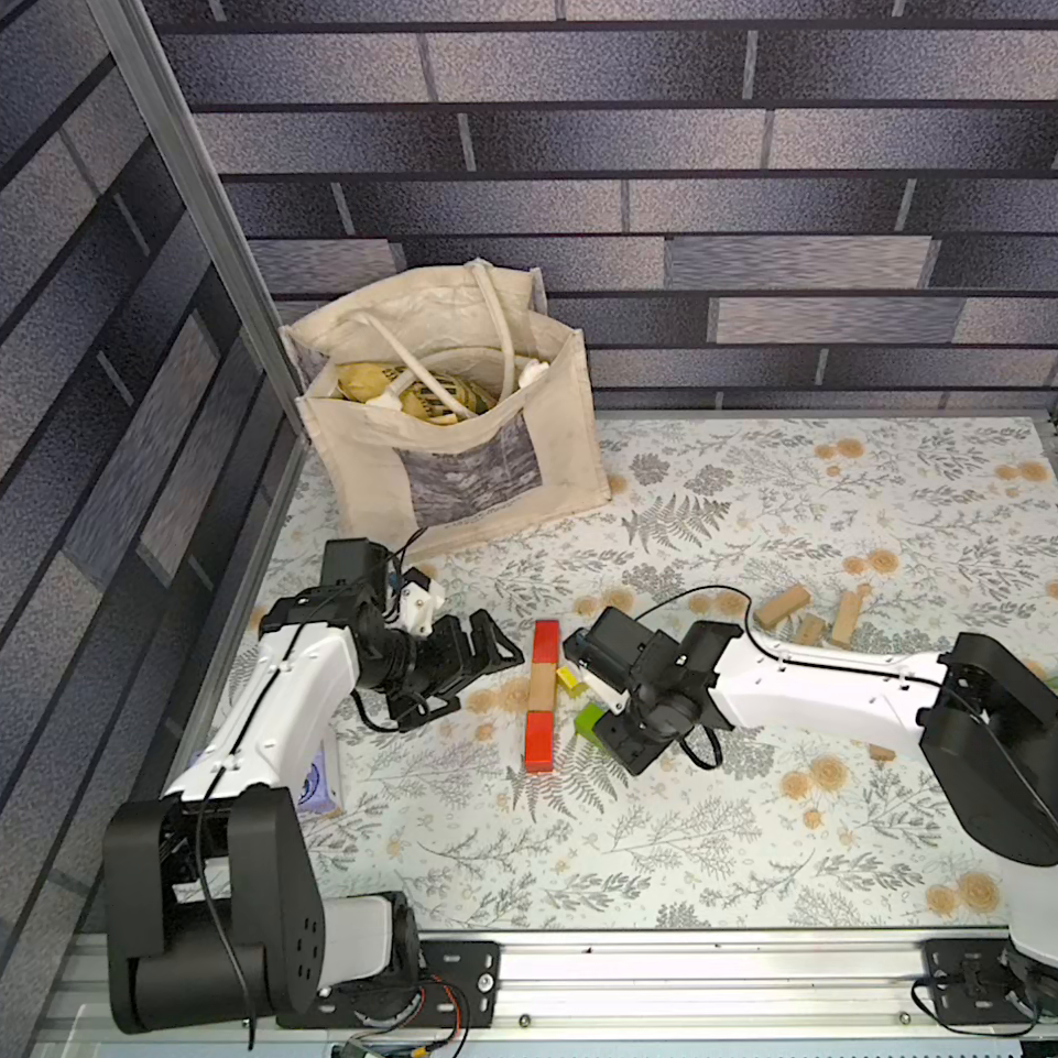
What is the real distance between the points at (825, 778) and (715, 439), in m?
0.520
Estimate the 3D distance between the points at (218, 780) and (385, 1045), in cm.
44.5
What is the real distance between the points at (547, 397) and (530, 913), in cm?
54.9
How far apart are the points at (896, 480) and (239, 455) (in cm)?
92.1
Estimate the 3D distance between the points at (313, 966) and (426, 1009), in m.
0.348
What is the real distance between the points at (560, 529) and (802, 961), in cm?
68.7
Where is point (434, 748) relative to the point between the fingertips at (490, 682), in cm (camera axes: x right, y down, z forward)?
-7.4, 8.7, 5.0
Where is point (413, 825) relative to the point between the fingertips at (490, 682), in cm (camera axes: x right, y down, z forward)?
-8.2, 15.2, -0.4
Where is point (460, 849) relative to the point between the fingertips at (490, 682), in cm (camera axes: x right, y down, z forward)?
-2.7, 17.0, -2.1
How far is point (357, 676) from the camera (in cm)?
62.5
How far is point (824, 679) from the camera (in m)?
0.567
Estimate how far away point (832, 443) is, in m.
1.205
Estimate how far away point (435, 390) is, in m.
0.908
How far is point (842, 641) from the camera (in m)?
0.984
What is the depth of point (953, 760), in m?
0.478
